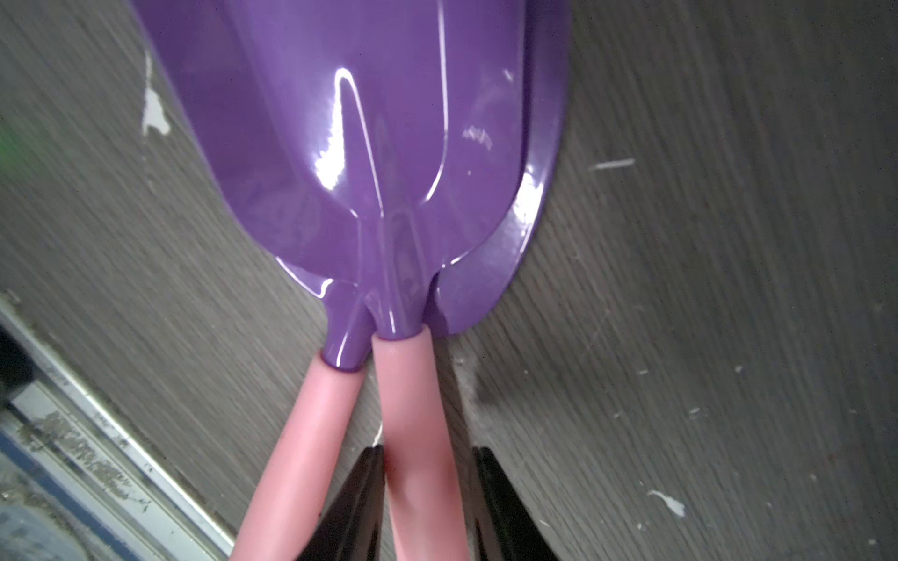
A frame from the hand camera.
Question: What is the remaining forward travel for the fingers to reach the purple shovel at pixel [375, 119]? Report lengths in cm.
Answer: About 1.8cm, forward only.

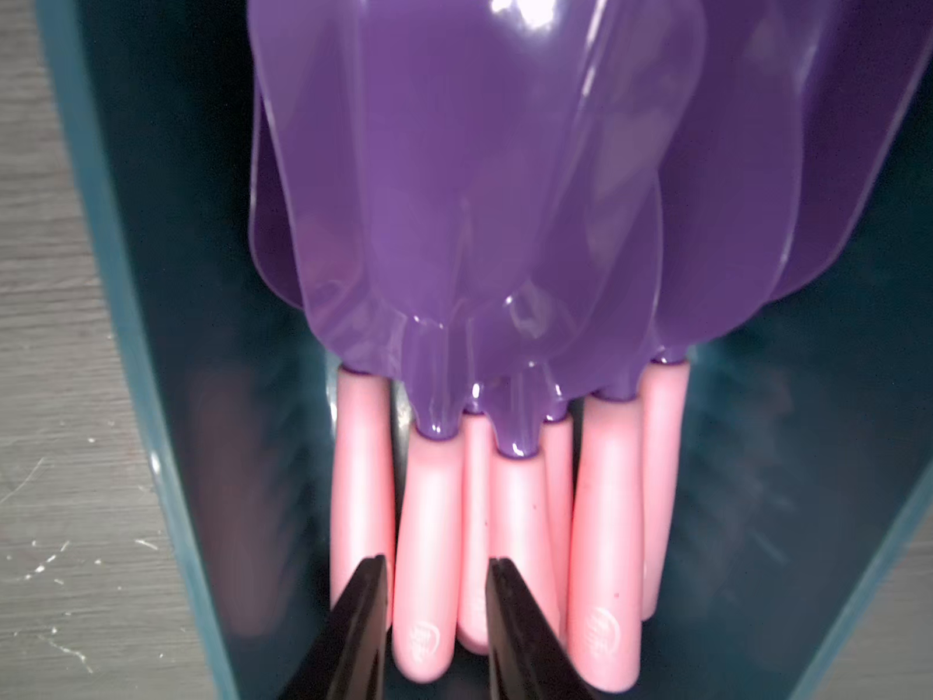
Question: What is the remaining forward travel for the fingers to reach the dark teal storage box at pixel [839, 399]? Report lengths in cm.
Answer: About 2.3cm, forward only.

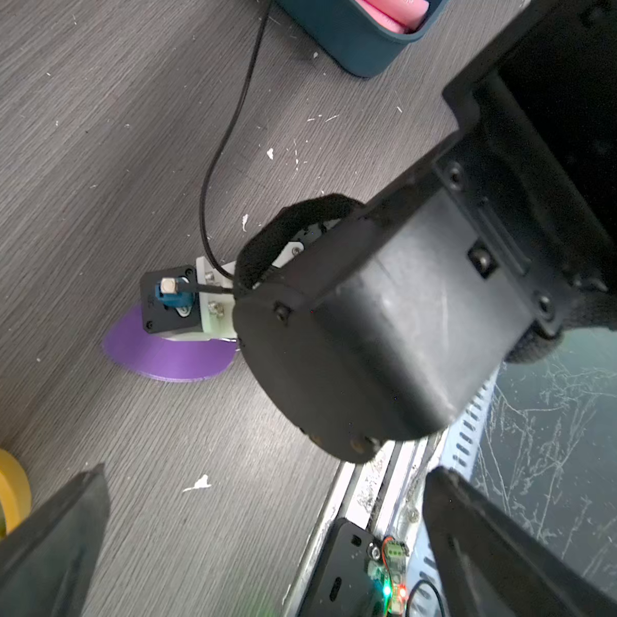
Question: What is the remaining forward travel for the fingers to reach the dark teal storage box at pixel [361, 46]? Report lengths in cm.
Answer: About 35.7cm, forward only.

